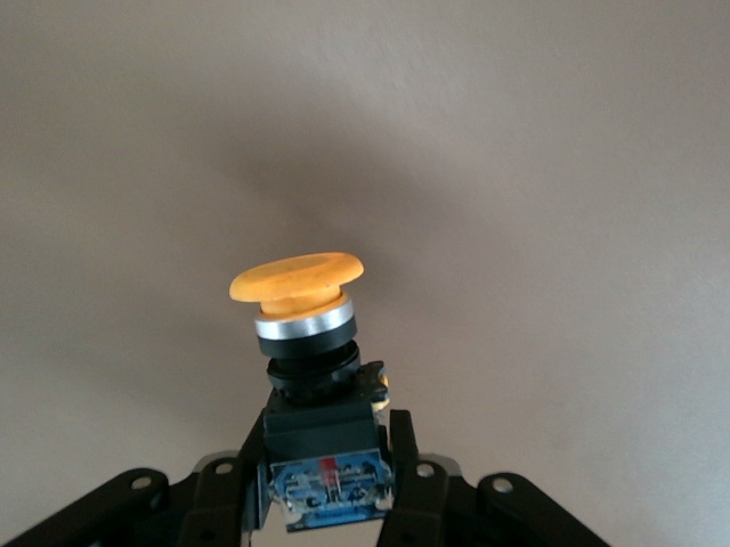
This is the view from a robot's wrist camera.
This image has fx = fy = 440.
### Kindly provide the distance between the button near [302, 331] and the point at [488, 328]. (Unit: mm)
238

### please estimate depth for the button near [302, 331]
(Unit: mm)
136

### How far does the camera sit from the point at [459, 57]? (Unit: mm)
273

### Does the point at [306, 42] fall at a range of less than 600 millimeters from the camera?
Yep.

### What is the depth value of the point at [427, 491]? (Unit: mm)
108

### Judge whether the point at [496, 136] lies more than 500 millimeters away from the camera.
Nope.

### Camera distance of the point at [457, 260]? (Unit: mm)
322

